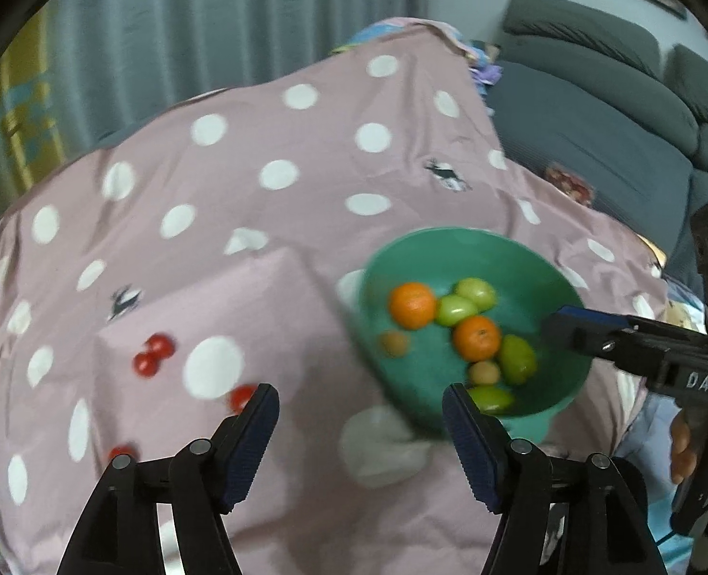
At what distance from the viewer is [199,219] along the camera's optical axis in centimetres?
43.6

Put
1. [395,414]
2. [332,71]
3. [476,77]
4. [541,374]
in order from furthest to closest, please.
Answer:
[476,77] > [332,71] > [541,374] > [395,414]

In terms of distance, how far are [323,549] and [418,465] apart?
8.9 centimetres

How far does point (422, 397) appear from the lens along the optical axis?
16.2cm

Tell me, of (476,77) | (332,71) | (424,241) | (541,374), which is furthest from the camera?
(476,77)

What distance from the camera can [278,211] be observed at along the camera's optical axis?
44.6cm

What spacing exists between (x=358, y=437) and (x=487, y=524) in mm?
126

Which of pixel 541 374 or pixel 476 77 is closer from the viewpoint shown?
pixel 541 374

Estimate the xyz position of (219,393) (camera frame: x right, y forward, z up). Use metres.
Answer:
(-0.128, 0.244, -0.098)

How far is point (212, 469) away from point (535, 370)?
0.857 ft

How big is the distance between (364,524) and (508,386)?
173mm

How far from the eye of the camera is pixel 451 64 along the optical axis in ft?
1.643

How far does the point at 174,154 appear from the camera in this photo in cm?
43.9

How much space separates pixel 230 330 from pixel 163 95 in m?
0.843

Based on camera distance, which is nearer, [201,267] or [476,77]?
[201,267]

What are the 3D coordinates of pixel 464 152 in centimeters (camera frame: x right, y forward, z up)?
(23.0, 54.6, 28.8)

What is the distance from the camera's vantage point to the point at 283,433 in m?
0.216

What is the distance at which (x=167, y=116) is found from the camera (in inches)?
16.47

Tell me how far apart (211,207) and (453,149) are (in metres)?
0.481

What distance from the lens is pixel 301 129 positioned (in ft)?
1.705

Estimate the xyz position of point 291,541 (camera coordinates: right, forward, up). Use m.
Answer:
(-0.043, 0.134, -0.162)

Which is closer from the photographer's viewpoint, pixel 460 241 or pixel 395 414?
pixel 395 414

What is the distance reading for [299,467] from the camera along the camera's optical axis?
0.641 ft
